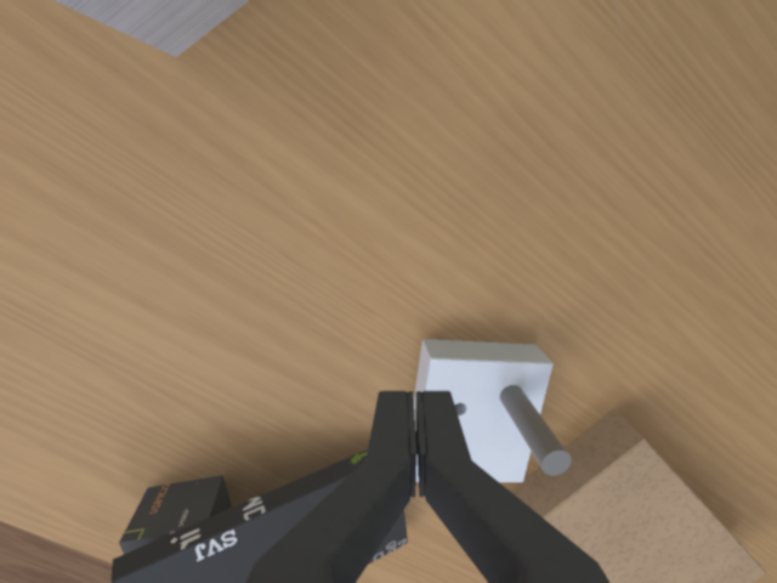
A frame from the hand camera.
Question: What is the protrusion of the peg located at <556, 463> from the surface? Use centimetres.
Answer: 4.2 centimeters

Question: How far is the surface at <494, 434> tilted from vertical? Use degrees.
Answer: 90°

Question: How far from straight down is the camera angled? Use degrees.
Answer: 21°

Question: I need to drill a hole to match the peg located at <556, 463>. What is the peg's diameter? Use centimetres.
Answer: 1.0 centimeters

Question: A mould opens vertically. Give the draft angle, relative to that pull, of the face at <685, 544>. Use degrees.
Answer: 90°

